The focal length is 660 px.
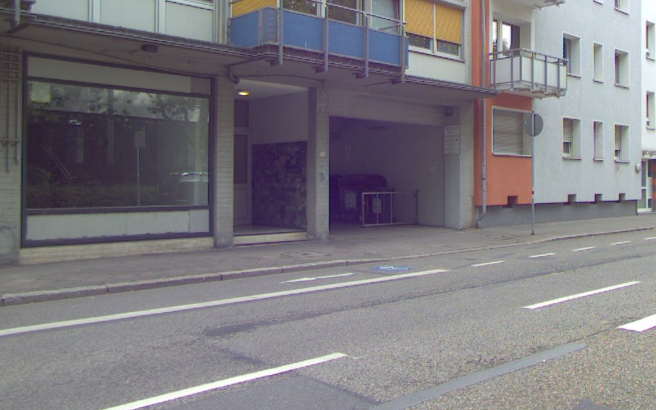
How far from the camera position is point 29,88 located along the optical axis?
1123 cm

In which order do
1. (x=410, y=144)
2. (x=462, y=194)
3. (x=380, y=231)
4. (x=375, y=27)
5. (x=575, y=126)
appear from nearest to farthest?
(x=375, y=27)
(x=380, y=231)
(x=462, y=194)
(x=410, y=144)
(x=575, y=126)

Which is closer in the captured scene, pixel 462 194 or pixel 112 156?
pixel 112 156

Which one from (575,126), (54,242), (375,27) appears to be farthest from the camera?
(575,126)

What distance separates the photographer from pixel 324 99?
15420 millimetres

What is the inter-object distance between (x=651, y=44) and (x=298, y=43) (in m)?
20.1

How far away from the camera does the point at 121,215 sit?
12068 mm

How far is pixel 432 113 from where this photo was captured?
60.6 feet

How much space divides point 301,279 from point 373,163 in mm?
11451

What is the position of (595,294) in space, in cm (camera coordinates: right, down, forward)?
(332, 106, 810)

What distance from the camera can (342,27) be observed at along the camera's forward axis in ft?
44.1

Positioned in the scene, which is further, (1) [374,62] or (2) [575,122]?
(2) [575,122]

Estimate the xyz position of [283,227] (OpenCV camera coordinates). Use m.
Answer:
(-0.99, 0.49, 14.74)

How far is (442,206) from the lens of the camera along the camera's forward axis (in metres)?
18.7

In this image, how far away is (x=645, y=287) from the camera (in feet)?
28.0

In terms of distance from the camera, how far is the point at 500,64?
721 inches

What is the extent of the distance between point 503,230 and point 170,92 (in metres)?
9.33

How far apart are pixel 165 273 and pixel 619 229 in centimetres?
1348

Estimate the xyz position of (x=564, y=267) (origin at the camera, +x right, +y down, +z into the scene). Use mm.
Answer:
(3898, 994, 10742)

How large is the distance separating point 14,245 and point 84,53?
10.9 ft

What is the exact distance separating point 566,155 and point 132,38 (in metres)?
15.8

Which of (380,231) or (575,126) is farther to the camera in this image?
(575,126)

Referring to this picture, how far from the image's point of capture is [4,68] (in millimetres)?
10508
